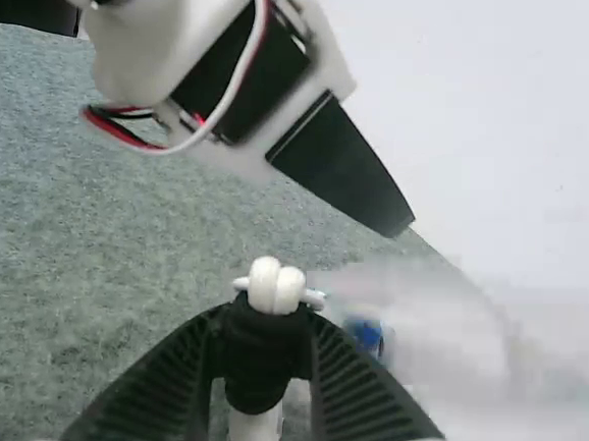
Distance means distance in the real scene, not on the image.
Measure the straight-line distance from point x=337, y=415 to point x=71, y=310. Roughly is fine. Write numbers in words.
twenty-one centimetres
Estimate the distance between the camera and point x=564, y=415. Roughly is fine. Write numbers in words.
thirty-six centimetres
Point x=337, y=415 is it farther from camera than point x=378, y=145? Answer yes or no.
no
distance camera point x=145, y=222
Roughly is fine. Write numbers in words.
thirty-four centimetres
